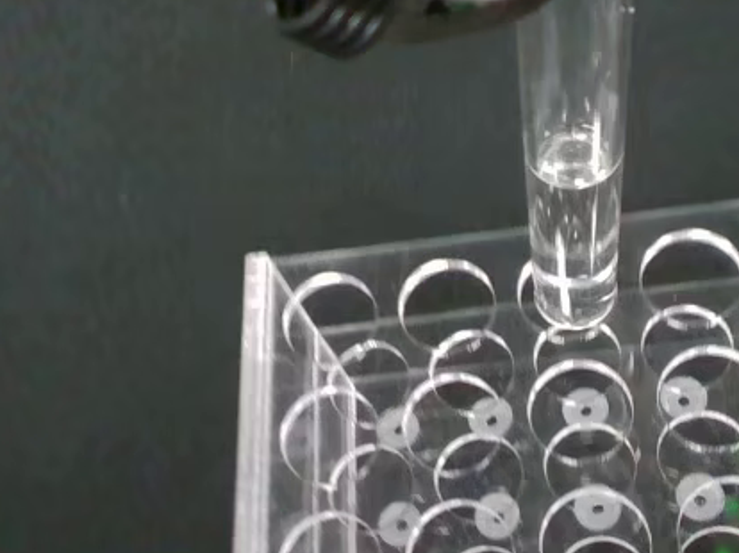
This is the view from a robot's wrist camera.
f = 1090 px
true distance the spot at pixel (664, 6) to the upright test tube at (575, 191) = 177 millimetres
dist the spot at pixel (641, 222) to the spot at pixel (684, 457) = 72 millimetres
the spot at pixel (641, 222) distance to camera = 218 millimetres
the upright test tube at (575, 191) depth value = 172 millimetres
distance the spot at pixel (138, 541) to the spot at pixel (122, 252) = 88 millimetres
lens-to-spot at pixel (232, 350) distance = 306 millimetres
